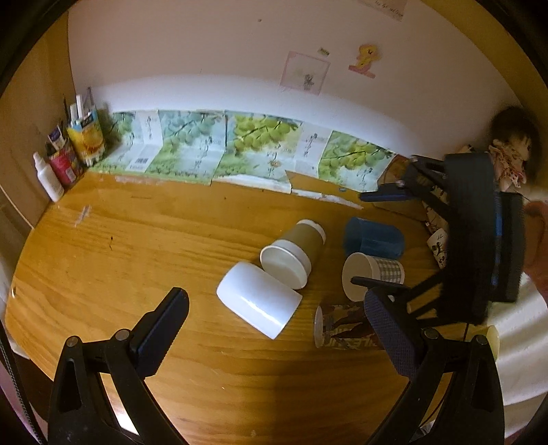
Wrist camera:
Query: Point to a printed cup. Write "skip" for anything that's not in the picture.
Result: (x=438, y=246)
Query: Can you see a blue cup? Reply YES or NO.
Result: YES
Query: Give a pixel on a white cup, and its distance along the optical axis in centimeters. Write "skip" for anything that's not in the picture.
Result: (x=259, y=303), 22.3 cm
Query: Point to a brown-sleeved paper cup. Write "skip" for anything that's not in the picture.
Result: (x=295, y=251)
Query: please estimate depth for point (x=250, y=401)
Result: approximately 19.7 cm
